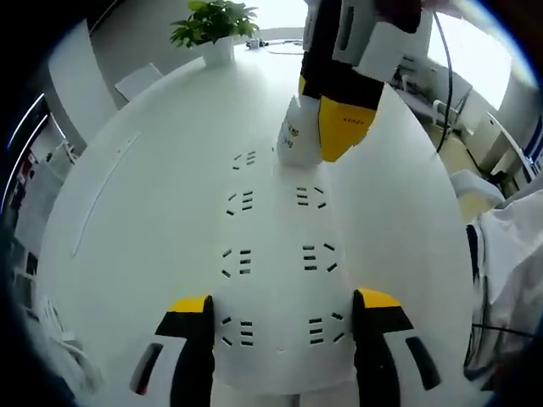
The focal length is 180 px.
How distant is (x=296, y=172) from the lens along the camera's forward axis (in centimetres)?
14.0

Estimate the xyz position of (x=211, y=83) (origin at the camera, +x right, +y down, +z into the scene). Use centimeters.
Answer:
(-18.6, -35.5, 37.5)

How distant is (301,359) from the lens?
0.250 feet

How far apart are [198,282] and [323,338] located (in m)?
0.106

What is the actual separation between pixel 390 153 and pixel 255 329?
238 millimetres

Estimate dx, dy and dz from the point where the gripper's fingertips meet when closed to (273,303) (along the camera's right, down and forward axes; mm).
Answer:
(-1, 3, -30)

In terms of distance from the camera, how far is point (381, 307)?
3.02 inches

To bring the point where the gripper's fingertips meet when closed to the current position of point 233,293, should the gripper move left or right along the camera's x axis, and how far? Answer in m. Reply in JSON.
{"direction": "left", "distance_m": 0.025}

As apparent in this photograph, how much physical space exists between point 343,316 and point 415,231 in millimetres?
115

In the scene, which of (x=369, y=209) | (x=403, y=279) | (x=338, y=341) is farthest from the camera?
(x=369, y=209)

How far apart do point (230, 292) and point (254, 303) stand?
0.055 ft

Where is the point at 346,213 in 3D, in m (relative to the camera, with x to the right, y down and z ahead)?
(0.061, 0.001, 0.154)

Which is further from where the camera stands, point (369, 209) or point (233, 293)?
point (369, 209)

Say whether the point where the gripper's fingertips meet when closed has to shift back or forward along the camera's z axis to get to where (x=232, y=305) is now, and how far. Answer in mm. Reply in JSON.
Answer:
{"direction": "back", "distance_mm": 28}

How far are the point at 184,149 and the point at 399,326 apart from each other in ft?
0.960

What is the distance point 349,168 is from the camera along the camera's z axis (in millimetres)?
181

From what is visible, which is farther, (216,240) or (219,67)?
(219,67)

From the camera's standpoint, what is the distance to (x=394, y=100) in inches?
10.87

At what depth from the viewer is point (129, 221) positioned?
6.68 inches

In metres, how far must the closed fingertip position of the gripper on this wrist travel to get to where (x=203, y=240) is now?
0.076

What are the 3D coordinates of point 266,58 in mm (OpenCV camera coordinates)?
(-47, -589, 495)

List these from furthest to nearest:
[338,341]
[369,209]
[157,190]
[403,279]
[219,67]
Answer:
1. [219,67]
2. [157,190]
3. [369,209]
4. [403,279]
5. [338,341]

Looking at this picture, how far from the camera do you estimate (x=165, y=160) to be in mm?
217

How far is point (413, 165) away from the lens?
0.179 m

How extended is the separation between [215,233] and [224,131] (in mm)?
157

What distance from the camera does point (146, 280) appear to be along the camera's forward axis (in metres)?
0.133
